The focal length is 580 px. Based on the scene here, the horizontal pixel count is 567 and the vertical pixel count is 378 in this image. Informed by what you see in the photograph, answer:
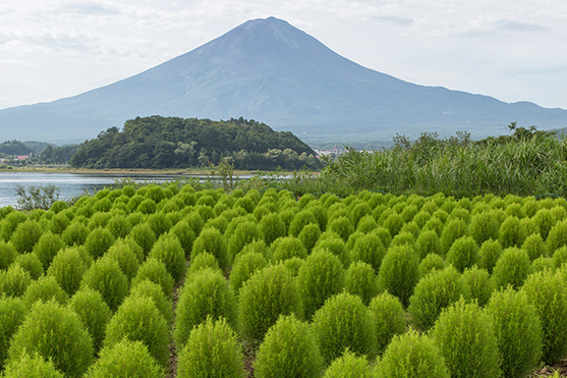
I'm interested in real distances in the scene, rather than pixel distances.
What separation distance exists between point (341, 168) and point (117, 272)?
15410mm

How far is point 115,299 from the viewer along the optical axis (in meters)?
7.30

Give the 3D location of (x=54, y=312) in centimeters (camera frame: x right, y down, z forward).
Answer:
(-204, 109, 501)

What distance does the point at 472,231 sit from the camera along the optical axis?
34.3 ft

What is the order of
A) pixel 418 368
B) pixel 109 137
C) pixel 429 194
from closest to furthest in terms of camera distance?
pixel 418 368 → pixel 429 194 → pixel 109 137

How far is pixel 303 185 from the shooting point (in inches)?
851

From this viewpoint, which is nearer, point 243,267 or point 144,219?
point 243,267

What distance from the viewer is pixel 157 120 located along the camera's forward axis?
45898mm

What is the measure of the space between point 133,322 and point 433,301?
3302mm

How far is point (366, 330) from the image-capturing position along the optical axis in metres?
5.64

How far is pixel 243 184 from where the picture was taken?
2190cm

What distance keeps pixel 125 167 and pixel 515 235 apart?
3254 cm

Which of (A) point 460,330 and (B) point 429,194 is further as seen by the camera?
(B) point 429,194

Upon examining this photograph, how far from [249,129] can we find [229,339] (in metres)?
42.5

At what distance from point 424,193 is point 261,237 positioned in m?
10.2

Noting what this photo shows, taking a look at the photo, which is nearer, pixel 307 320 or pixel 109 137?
pixel 307 320

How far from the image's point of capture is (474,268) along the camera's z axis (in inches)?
278

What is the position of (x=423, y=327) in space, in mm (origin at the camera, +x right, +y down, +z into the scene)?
(1602, 1589, 6664)

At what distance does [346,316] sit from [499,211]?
733cm

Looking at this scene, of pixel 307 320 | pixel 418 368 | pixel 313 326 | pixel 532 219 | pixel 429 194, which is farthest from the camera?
pixel 429 194

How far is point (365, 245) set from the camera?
893 cm

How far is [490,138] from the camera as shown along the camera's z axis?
3367 cm

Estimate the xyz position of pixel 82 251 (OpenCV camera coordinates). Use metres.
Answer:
(-3.18, 0.98, 9.02)
